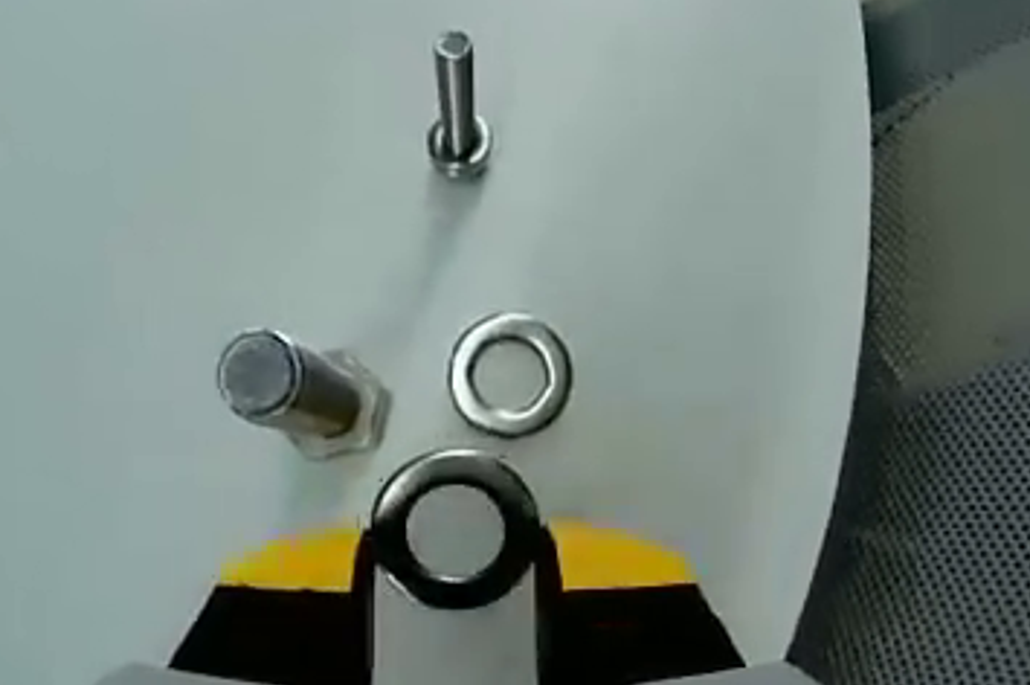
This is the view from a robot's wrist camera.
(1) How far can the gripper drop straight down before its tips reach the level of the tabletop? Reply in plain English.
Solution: The drop is 5 centimeters.
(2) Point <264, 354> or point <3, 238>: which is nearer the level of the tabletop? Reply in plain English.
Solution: Point <3, 238> is lower.
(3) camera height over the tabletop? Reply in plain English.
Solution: The camera is at 18 centimeters.
